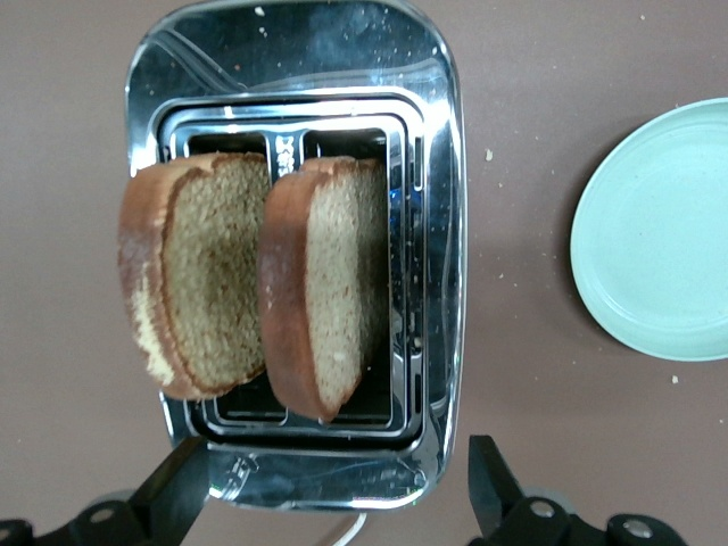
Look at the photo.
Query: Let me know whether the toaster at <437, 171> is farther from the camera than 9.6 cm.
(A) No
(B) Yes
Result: B
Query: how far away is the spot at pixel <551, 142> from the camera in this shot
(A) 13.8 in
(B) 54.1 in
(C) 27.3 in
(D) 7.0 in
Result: A
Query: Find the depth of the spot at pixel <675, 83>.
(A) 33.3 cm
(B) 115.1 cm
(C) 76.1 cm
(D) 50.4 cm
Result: A
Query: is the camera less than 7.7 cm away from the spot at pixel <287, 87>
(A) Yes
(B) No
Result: B
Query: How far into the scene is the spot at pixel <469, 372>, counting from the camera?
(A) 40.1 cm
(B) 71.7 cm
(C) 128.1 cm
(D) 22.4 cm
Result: A
